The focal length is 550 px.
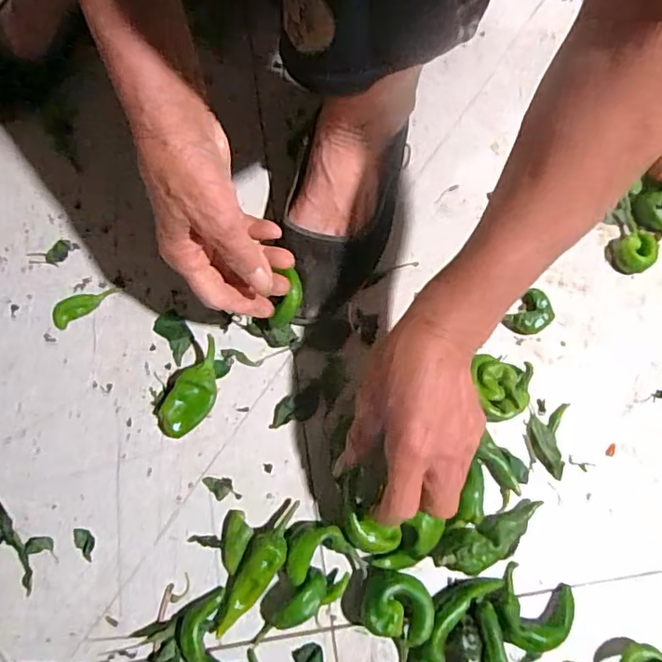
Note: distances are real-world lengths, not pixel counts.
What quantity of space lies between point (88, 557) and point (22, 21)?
0.45 meters

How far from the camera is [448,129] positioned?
0.54m

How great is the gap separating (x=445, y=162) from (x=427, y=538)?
0.34 m

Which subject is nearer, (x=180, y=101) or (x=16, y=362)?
(x=180, y=101)

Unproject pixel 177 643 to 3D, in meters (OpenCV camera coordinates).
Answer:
(-0.111, 0.225, 0.386)

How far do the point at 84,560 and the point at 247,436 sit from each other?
15.2cm

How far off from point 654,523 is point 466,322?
0.26 m

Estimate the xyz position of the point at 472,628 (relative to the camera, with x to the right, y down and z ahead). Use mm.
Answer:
(101, 213, 393)

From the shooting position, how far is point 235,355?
0.45 m

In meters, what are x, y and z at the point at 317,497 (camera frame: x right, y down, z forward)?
(-0.011, 0.131, 0.428)

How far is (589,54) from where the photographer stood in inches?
11.35

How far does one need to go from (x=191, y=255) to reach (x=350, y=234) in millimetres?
153

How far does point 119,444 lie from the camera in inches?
16.82

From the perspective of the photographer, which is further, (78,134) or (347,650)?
(78,134)

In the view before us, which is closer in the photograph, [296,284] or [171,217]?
[171,217]

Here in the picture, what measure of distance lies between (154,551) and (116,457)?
78mm

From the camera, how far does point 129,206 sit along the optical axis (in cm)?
48.2

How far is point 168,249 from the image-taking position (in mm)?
346

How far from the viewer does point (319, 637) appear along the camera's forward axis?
1.313 feet

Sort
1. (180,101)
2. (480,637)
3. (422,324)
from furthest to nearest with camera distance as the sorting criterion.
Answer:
1. (480,637)
2. (422,324)
3. (180,101)

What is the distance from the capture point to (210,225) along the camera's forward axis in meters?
0.33

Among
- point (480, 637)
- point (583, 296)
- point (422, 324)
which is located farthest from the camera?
point (583, 296)

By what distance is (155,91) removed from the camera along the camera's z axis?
298 millimetres
